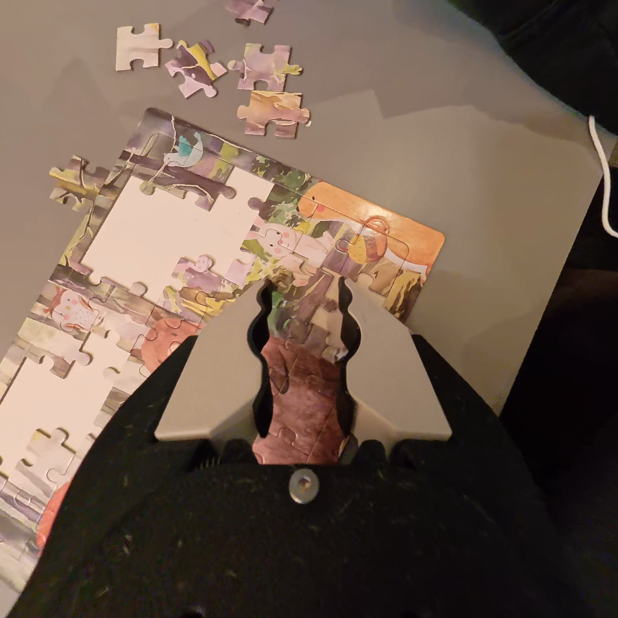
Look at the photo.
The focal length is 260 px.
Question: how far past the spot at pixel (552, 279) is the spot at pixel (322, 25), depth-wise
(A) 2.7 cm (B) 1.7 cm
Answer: A

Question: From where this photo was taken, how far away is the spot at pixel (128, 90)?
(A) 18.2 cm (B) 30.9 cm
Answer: A

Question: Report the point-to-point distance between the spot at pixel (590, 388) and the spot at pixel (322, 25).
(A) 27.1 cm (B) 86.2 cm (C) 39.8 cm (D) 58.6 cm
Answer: A

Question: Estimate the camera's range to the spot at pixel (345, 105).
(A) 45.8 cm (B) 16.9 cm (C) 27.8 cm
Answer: B

